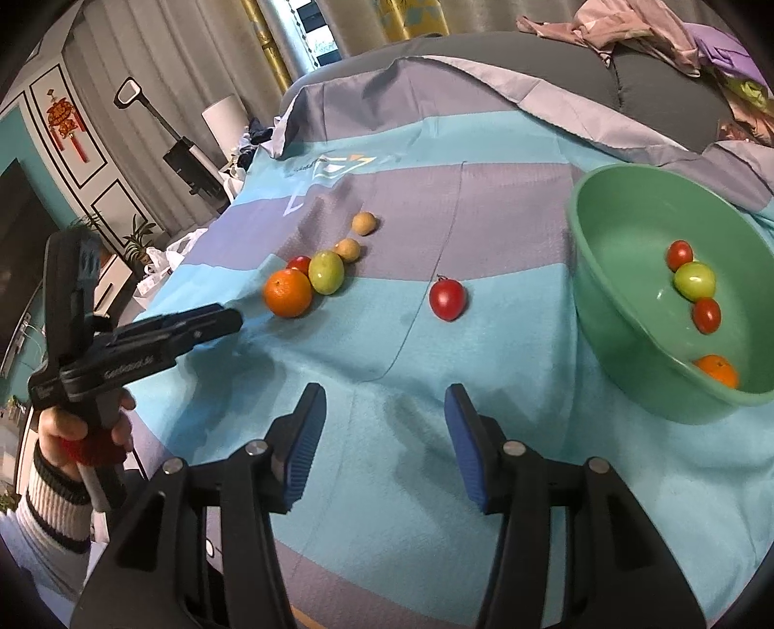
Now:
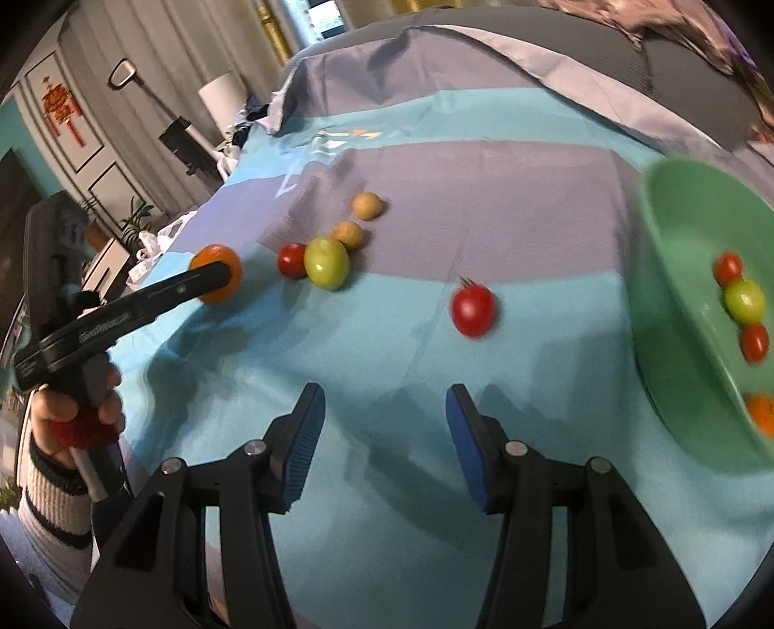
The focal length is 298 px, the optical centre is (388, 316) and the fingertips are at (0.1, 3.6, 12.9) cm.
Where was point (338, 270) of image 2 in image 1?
[334, 277]
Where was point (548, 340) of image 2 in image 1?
[509, 318]
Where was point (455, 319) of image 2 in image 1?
[433, 307]
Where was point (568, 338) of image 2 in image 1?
[524, 316]
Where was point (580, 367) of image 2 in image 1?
[535, 338]
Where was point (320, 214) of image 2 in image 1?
[325, 231]
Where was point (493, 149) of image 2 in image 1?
[472, 171]
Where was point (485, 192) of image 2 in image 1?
[463, 208]
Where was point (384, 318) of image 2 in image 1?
[376, 312]
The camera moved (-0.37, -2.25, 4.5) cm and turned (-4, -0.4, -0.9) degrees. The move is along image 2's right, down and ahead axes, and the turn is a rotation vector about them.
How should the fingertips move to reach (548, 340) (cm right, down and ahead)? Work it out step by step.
Same point in image 1: (509, 318)
Lens distortion: significant, but it mostly cancels in the depth
With the camera's turn undone = (509, 318) rotated by (4, 0.4, 0.9) degrees = (512, 299)
Disparity in y = 299 − 340 = -41 px
Pixels from centre = 299 − 316 = -17 px
Depth = (focal length × move down − pixels from centre × move ahead) ÷ disparity = (298 × (-2.25) − (-17) × 4.5) ÷ (-41) = (-670.5 − (-76.5)) ÷ (-41) = -594 ÷ (-41) = 14.5 cm
Right of the camera ≈ 8.7 cm
Down from the camera ≈ 1.3 cm
From the fingertips = (right, down, depth) − fingertips = (8.7, 1.3, 14.5) − (0.1, 3.6, 12.9) = (8.6, -2.3, 1.6) cm
Between the fingers? no
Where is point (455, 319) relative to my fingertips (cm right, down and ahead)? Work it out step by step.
Same point in image 1: (433, 307)
Lens distortion: small
With the camera's turn undone = (433, 307) rotated by (4, 0.4, 0.9) degrees = (436, 287)
Disparity in y = 287 − 319 = -32 px
Pixels from centre = 287 − 316 = -29 px
Depth = (focal length × move down − pixels from centre × move ahead) ÷ disparity = (298 × (-2.25) − (-29) × 4.5) ÷ (-32) = (-670.5 − (-130.5)) ÷ (-32) = -540 ÷ (-32) = 16.9 cm
Right of the camera = (x − centre x) × depth ÷ focal length = (455 − 388) × 16.9 ÷ 298 = 3.8 cm
Down from the camera = (y − centre y) × depth ÷ focal length = (319 − 316) × 16.9 ÷ 298 = 0.2 cm
From the fingertips = (right, down, depth) − fingertips = (3.8, 0.2, 16.9) − (0.1, 3.6, 12.9) = (3.7, -3.4, 4.0) cm
Between the fingers? no
